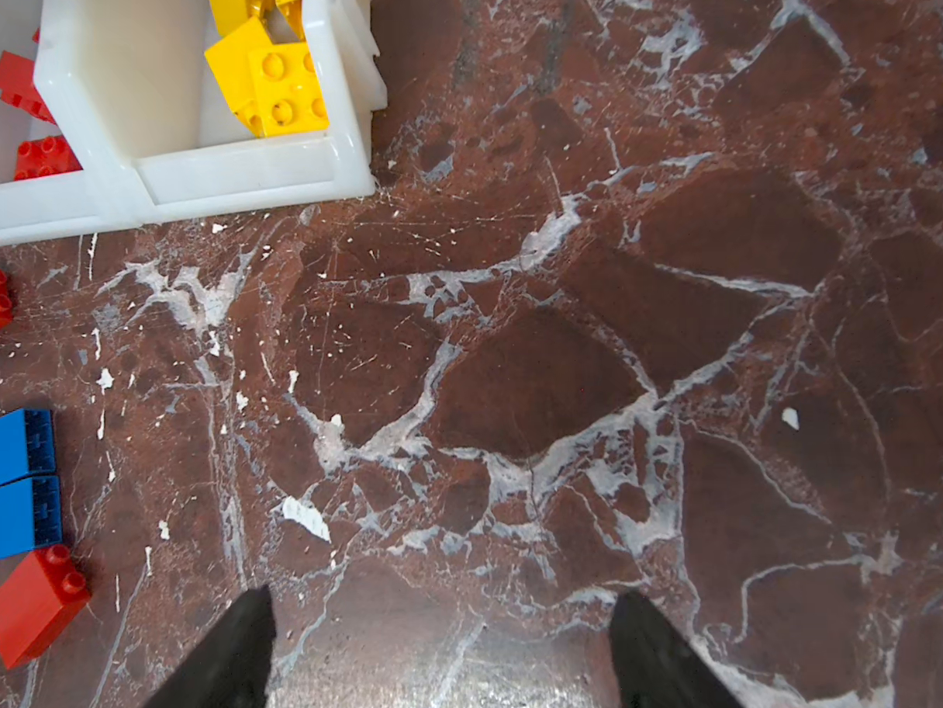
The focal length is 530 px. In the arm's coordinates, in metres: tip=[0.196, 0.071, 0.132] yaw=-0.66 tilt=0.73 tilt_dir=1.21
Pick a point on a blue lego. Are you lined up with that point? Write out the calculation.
Blue lego: at (12, 445)
Where the gripper would land, going straight down: (510, 514)
Gap right in the image ≈ -0.246 m
Gap up in the image ≈ 0.027 m
Image right, in the arm's axes = (cos(yaw), sin(yaw)) = (cos(-0.66), sin(-0.66)) = (0.790, -0.613)
Image up, in the arm's axes = (-sin(yaw), cos(yaw)) = (0.613, 0.790)
Move = gap right × image right + gap up × image up = -0.246 × (0.790, -0.613) + 0.027 × (0.613, 0.790) = (-0.178, 0.172) m
Goal = tip + move = (0.196, 0.071) + (-0.178, 0.172) = (0.018, 0.243) m
Length of the move = √((-0.178)² + 0.172²) = 0.248 m
Lined up (within 0.02 m)? 0.248 ≥ 0.02, so no
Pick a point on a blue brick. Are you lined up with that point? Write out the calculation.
Blue brick: at (12, 513)
Where the gripper would land, going straight down: (510, 514)
Gap right in the image ≈ -0.241 m
Gap up in the image ≈ -0.003 m
Image right, in the arm's axes = (cos(yaw), sin(yaw)) = (cos(-0.66), sin(-0.66)) = (0.790, -0.613)
Image up, in the arm's axes = (-sin(yaw), cos(yaw)) = (0.613, 0.790)
Move = gap right × image right + gap up × image up = -0.241 × (0.790, -0.613) + (-0.003) × (0.613, 0.790) = (-0.192, 0.145) m
Goal = tip + move = (0.196, 0.071) + (-0.192, 0.145) = (0.004, 0.216) m
Length of the move = √((-0.192)² + 0.145²) = 0.241 m
Lined up (within 0.02 m)? 0.241 ≥ 0.02, so no
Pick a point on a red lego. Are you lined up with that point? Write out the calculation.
Red lego: at (43, 594)
Where the gripper would land, going straight down: (510, 514)
Gap right in the image ≈ -0.215 m
Gap up in the image ≈ -0.036 m
Image right, in the arm's axes = (cos(yaw), sin(yaw)) = (cos(-0.66), sin(-0.66)) = (0.790, -0.613)
Image up, in the arm's axes = (-sin(yaw), cos(yaw)) = (0.613, 0.790)
Move = gap right × image right + gap up × image up = -0.215 × (0.790, -0.613) + (-0.036) × (0.613, 0.790) = (-0.192, 0.103) m
Goal = tip + move = (0.196, 0.071) + (-0.192, 0.103) = (0.004, 0.174) m
Length of the move = √((-0.192)² + 0.103²) = 0.218 m
Lined up (within 0.02 m)? 0.218 ≥ 0.02, so no
